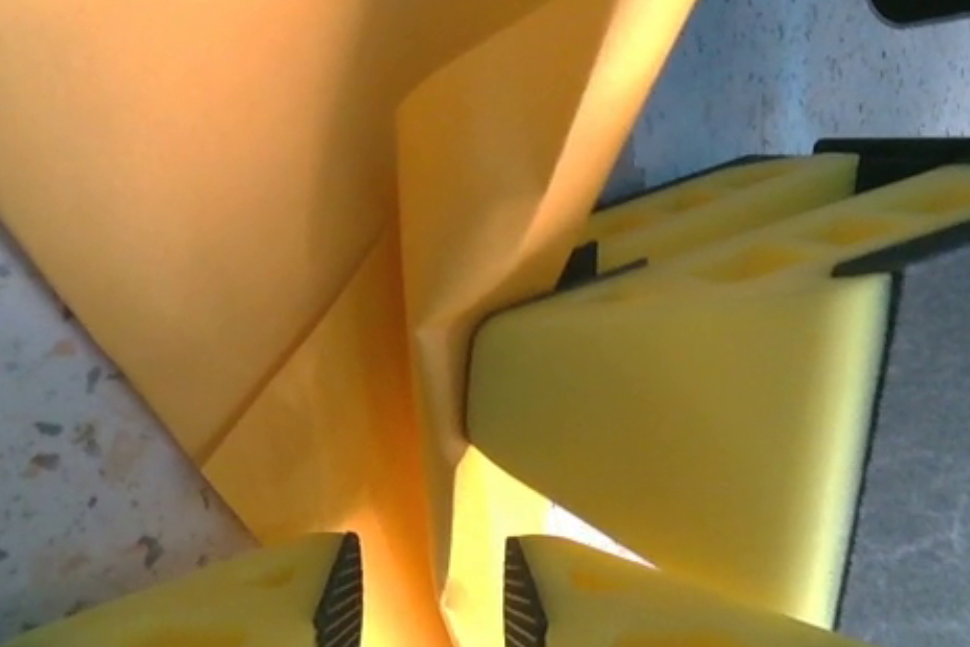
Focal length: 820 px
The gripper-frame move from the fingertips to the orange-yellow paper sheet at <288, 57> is 1.6 centimetres to the left, 5.4 centimetres up and 2.1 centimetres forward.
